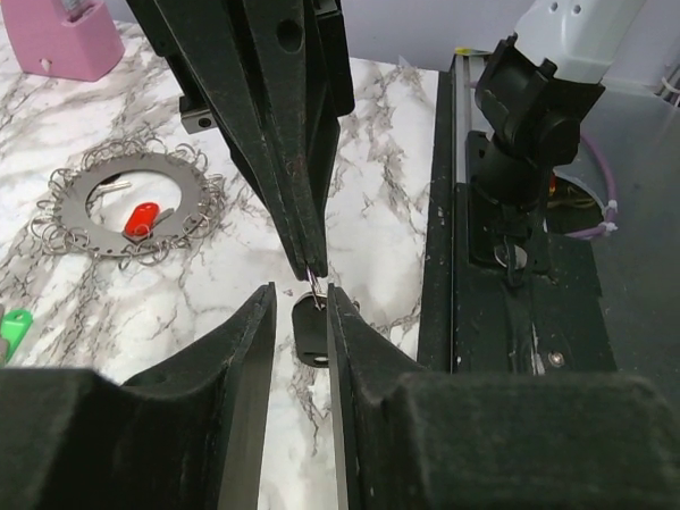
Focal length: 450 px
**Question:** Interpolating halfway from the green key at <17, 322> toward the red key at <141, 220>, is the new point to the left or right of where you started?
**Answer:** right

**Question:** In the camera's image, would moving the green key at <17, 322> straight to the right head it toward the red key at <141, 220>?
**Answer:** yes

